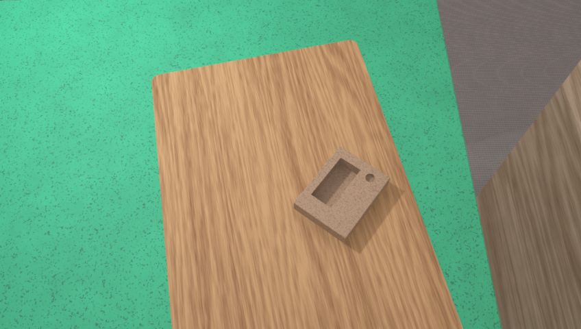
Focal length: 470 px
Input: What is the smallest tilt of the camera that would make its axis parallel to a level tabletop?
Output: Around 61°.
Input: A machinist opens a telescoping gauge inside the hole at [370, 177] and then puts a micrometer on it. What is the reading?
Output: Around 1.2 cm.
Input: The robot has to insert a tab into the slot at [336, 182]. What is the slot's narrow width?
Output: Around 3.1 cm.
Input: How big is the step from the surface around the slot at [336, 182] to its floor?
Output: Around 1.7 cm.
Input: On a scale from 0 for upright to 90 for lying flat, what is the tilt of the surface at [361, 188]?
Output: Around 90°.
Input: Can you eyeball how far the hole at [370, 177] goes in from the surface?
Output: Around 0.5 cm.
